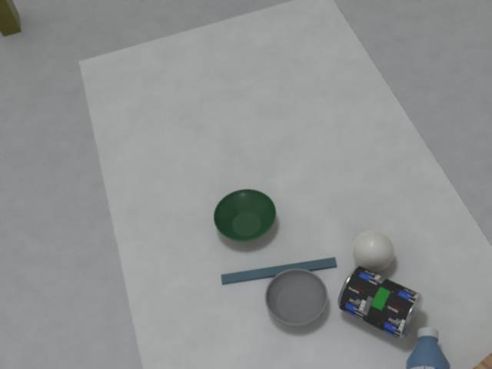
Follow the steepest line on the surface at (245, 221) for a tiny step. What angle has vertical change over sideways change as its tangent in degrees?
0
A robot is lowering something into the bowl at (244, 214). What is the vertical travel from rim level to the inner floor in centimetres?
3.0
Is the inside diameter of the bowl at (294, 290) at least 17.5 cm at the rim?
no
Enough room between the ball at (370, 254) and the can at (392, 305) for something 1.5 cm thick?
no
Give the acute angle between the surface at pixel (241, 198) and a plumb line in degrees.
42
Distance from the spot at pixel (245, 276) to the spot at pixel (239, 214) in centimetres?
12.8
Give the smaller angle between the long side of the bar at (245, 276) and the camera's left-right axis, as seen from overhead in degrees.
6
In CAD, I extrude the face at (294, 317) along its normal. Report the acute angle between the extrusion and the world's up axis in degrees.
1
